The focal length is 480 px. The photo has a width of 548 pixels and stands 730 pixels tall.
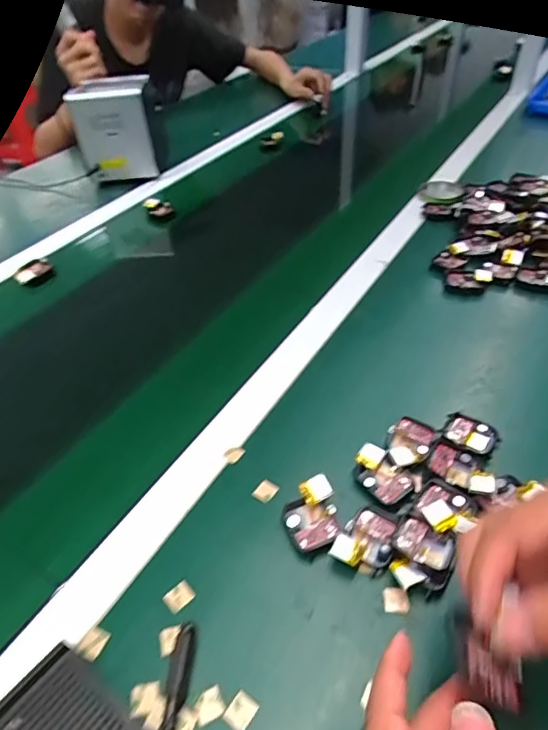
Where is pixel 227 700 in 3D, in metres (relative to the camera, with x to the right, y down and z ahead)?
(-0.029, 0.211, 0.302)

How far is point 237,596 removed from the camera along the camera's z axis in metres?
0.35

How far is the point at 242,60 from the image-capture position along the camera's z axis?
1.34m

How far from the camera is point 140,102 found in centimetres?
80.3

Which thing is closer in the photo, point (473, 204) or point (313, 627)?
point (313, 627)

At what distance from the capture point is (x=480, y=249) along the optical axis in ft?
2.10

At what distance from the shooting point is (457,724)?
0.595 feet

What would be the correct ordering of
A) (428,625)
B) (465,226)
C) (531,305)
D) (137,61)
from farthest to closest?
(137,61), (465,226), (531,305), (428,625)

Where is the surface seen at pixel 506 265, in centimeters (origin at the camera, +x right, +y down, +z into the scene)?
(29.9, -12.8, 62.0)

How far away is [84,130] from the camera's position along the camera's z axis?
2.738 feet

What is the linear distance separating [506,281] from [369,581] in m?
0.43

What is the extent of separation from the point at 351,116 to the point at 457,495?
138.2cm

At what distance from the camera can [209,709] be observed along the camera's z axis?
11.73 inches

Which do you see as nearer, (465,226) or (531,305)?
(531,305)

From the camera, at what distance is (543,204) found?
2.245 feet

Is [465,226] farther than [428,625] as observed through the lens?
Yes

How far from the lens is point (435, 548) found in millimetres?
353

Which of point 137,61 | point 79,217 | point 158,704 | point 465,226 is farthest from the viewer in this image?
point 137,61

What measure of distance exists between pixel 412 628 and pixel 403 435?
15.7 centimetres

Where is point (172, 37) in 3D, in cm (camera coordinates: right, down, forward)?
(-25.5, -82.5, 121.2)

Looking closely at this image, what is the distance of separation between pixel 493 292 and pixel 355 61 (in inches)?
41.58

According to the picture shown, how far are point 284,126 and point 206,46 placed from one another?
1.143 ft

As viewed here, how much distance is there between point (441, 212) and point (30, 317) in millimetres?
619
